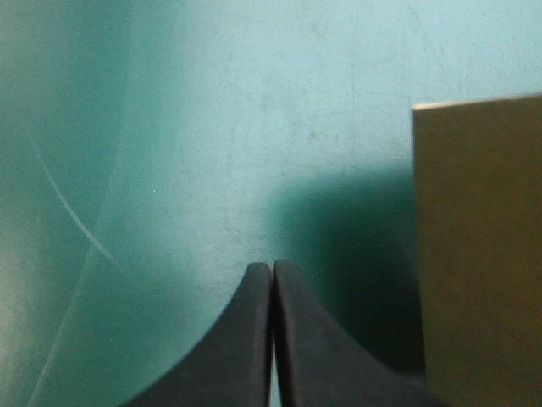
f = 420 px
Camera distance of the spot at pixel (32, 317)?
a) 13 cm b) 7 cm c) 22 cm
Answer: c
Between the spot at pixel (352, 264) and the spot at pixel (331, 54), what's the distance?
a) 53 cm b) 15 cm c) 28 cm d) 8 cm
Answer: b
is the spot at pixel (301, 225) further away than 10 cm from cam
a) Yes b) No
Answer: a
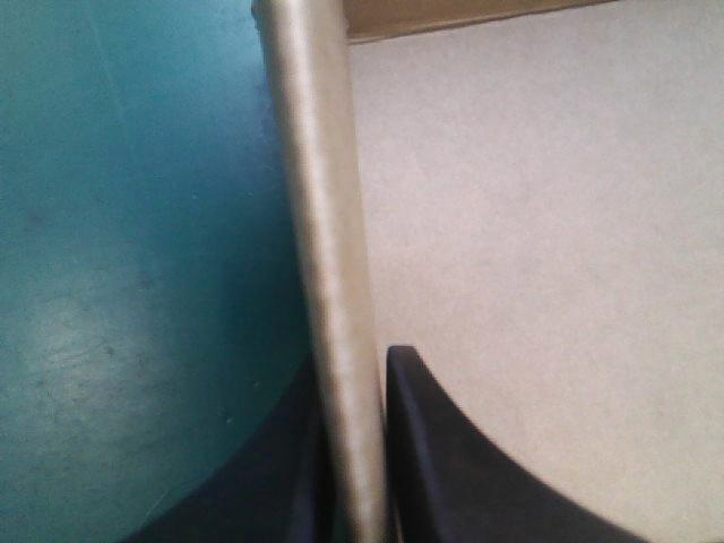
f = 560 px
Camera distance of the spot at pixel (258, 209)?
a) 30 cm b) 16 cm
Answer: b
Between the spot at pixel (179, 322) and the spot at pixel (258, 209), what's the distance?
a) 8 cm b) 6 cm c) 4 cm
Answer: c
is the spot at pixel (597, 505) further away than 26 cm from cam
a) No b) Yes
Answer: a
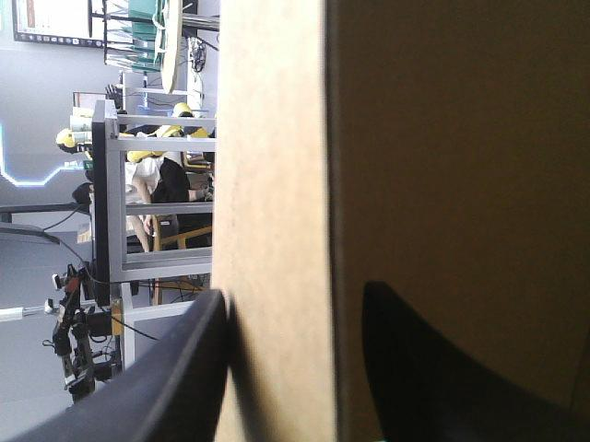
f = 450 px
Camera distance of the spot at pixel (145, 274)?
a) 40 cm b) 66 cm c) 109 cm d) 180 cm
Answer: d
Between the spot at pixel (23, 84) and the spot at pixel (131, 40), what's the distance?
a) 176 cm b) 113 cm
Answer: a
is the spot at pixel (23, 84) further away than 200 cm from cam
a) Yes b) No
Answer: a
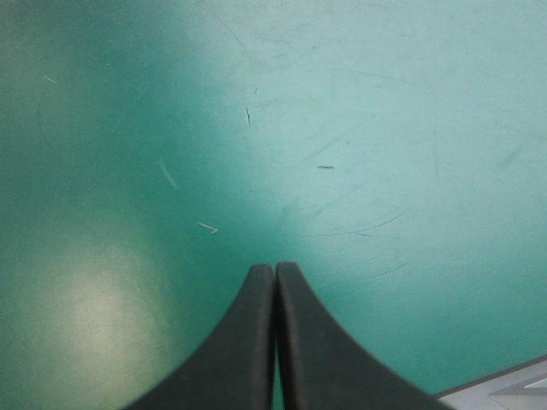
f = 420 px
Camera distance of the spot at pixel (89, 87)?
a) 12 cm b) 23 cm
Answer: b
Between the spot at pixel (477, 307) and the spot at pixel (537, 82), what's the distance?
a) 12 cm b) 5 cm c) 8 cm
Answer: a
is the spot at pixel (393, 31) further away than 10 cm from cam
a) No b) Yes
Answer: b
